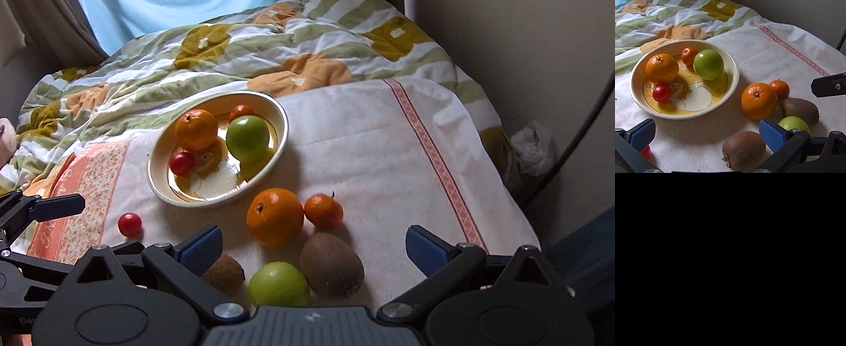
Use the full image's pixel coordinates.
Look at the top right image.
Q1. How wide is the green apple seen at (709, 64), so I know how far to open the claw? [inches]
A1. around 2.2in

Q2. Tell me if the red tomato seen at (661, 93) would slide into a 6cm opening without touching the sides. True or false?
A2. true

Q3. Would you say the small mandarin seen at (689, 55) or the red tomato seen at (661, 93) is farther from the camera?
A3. the small mandarin

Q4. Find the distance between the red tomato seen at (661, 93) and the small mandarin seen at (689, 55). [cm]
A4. around 10.2cm

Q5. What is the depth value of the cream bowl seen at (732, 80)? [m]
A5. around 0.326m

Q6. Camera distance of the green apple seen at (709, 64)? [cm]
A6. around 32.3cm

